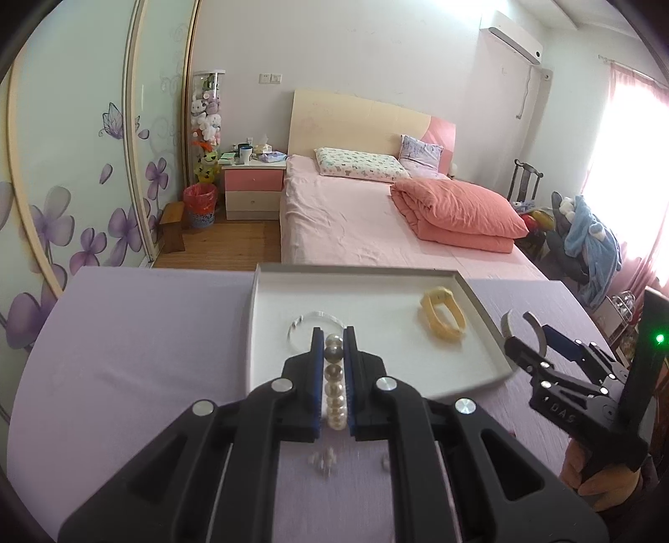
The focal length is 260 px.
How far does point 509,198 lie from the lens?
2.026 meters

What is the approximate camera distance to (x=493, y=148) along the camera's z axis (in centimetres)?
216.2

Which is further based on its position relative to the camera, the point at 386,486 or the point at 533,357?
the point at 386,486

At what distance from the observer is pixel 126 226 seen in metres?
1.042

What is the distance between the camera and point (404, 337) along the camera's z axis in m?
0.321

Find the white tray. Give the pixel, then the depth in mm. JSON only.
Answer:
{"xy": [268, 301], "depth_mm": 332}

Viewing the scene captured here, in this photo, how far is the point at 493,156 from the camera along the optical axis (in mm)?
2223

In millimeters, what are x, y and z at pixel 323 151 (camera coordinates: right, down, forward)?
(-72, -900, 1767)

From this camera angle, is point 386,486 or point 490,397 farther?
point 490,397

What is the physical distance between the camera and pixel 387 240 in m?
1.129

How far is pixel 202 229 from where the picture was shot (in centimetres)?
172.0

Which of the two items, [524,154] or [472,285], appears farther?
[524,154]

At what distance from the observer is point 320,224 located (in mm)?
1142

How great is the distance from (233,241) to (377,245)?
1.048m

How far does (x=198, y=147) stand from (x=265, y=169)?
61.4 cm

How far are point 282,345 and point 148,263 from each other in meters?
1.528

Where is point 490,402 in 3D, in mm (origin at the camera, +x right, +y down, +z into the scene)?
(199, 165, 251)

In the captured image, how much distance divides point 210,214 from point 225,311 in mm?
1676

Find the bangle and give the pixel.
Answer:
(508,324)

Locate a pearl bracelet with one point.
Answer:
(335, 376)
